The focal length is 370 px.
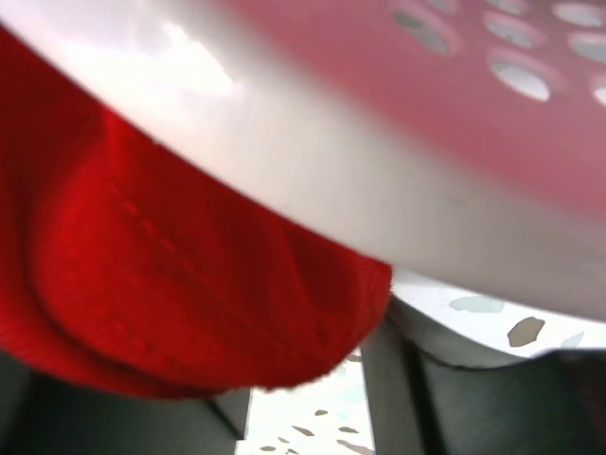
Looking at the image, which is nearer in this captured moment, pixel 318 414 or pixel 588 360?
pixel 588 360

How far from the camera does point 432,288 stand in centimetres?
15.1

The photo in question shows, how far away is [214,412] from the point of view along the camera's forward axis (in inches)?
3.13

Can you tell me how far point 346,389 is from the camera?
20.8 centimetres

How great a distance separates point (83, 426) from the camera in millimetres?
40

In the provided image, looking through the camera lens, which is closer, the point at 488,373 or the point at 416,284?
the point at 488,373

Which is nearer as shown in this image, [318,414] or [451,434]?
[451,434]

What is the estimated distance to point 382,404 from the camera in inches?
3.79

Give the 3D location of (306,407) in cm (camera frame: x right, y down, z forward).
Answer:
(-0.3, 10.7, 22.8)

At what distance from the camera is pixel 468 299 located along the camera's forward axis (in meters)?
0.15

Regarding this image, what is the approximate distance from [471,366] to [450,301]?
11.8cm

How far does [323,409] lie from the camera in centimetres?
22.6

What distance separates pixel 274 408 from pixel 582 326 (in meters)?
0.17

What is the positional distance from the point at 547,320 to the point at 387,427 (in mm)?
102

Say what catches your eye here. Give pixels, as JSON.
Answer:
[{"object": "white slatted plastic basket", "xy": [312, 180]}]

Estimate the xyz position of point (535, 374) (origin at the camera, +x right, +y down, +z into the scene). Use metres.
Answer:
(0.023, 0.014, 0.037)

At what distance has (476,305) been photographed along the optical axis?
6.02 inches
